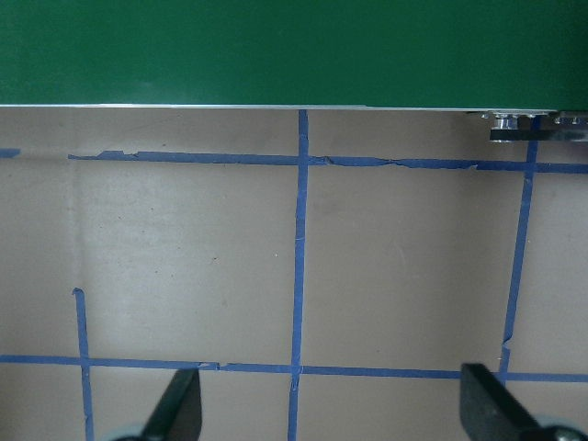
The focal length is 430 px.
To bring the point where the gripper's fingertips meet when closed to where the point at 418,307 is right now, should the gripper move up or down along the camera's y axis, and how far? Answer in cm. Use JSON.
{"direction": "down", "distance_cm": 4.0}

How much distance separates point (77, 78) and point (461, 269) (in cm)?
42.4

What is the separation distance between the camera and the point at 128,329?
0.491 m

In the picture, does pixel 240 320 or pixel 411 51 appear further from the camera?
pixel 240 320

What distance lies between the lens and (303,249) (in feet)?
1.540

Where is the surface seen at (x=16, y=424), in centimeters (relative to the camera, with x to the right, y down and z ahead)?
(-34.0, 25.0, 51.7)

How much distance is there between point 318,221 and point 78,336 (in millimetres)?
308

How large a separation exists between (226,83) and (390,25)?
0.482ft

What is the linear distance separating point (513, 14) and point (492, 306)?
0.297 metres

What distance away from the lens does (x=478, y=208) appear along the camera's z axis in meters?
0.457

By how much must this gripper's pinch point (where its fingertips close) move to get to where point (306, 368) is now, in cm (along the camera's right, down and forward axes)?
(0.0, 11.4, 33.5)

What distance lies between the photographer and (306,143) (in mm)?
448

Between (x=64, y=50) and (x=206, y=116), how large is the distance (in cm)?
13.7

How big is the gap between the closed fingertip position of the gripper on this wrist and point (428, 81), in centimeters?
28.9

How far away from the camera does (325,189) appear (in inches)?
17.98

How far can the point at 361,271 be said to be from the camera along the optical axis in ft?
1.551

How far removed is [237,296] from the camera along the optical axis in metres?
0.481

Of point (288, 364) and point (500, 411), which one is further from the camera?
point (288, 364)

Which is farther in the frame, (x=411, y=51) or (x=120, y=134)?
(x=120, y=134)

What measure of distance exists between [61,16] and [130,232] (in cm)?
21.8

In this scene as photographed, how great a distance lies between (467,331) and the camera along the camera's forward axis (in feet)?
1.583

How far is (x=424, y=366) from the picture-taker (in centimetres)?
49.1

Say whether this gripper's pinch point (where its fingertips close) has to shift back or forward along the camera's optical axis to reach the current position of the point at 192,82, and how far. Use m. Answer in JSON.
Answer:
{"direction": "forward", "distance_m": 0.209}

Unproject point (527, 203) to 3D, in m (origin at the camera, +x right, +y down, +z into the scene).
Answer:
(0.247, -0.018, 0.455)

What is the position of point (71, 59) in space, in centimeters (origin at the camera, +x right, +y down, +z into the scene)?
(-19.5, -14.0, 37.0)

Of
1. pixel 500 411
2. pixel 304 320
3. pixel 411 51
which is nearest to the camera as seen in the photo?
pixel 500 411

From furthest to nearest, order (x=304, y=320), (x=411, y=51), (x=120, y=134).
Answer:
(x=304, y=320), (x=120, y=134), (x=411, y=51)
